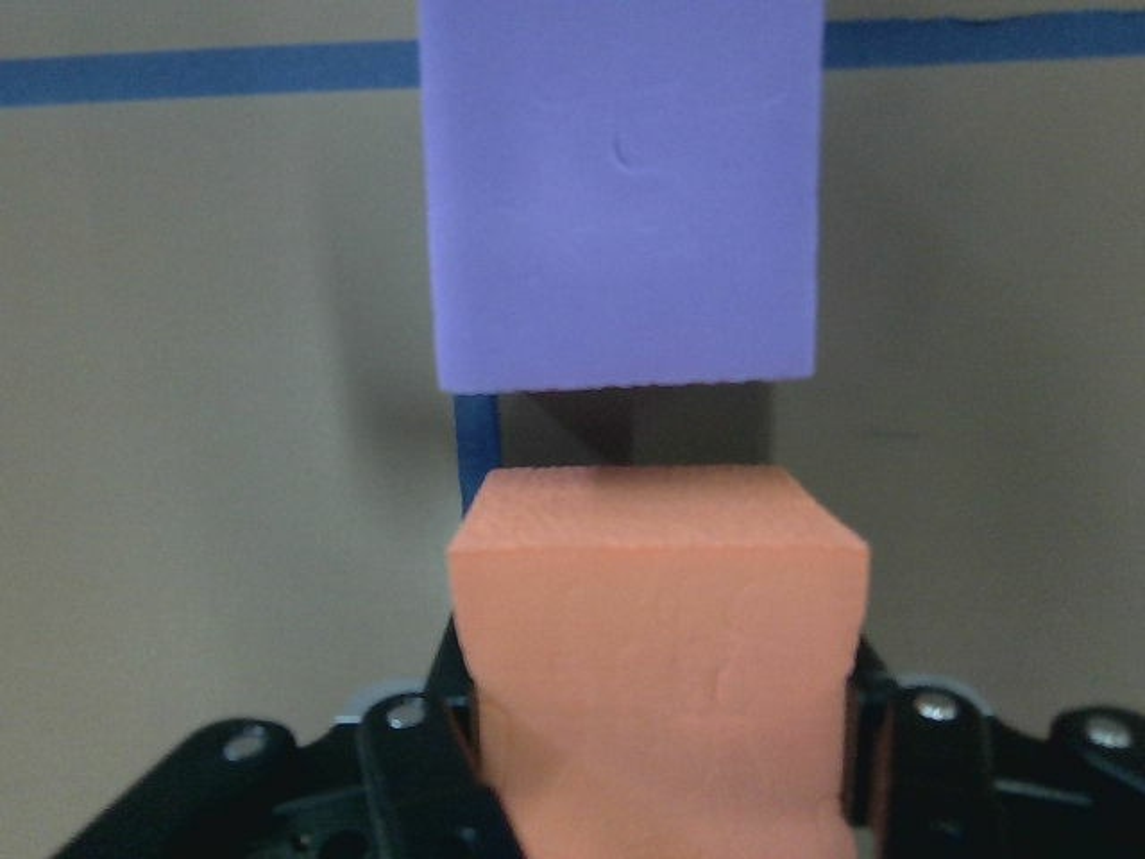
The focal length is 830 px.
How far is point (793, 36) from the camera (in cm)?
11.2
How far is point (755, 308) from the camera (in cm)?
11.7
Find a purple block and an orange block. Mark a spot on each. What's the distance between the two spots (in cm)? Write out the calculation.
Purple block: at (621, 147), depth ≈ 11.5 cm
Orange block: at (662, 618), depth ≈ 12.2 cm
Difference across the image ≈ 6.7 cm
Depth difference = 12.2 − 11.5 = 0.7 cm
Total distance = √(difference across the image² + depth difference²) = √(6.7² + 0.7²) = 6.7 cm
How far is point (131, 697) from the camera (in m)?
0.205
